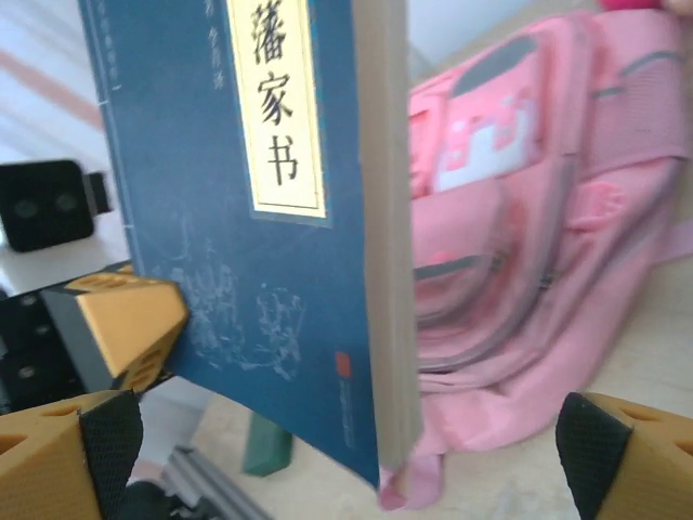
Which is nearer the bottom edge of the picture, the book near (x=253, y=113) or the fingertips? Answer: The fingertips
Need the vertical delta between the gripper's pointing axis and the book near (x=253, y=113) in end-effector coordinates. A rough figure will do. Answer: Up: 6 cm
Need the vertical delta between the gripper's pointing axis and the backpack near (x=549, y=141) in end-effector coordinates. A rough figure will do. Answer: Up: 1 cm
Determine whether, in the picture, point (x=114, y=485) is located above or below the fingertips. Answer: Below
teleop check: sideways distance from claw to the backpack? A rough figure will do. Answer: Right: 16 cm
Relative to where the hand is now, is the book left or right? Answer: Left
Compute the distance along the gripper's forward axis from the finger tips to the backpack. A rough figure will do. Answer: About 27 cm
